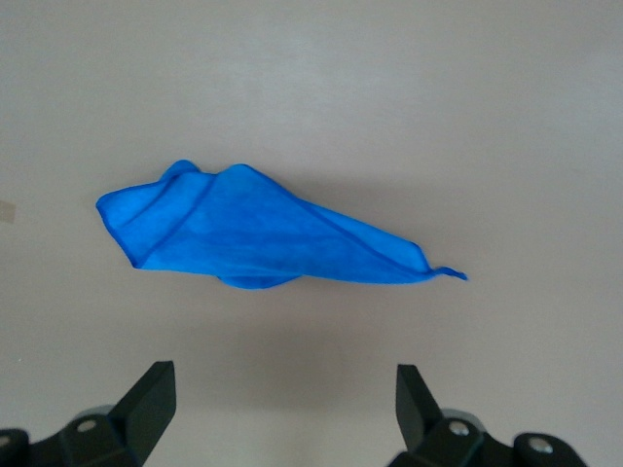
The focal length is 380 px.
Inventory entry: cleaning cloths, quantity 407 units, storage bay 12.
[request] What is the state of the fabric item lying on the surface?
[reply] Crumpled
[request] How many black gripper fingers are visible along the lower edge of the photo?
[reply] Two
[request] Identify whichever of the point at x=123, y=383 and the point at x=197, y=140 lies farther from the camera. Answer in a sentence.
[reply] Out of the point at x=123, y=383 and the point at x=197, y=140, the one further from the camera is the point at x=123, y=383.
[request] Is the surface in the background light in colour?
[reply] Yes, the surface is a light greyish tone.
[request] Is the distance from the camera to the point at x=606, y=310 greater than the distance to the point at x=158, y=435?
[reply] Yes
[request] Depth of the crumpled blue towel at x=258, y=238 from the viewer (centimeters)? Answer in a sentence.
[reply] In this image, the depth of the crumpled blue towel at x=258, y=238 is roughly 43.1 centimetres.
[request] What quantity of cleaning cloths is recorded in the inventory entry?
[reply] 407 units
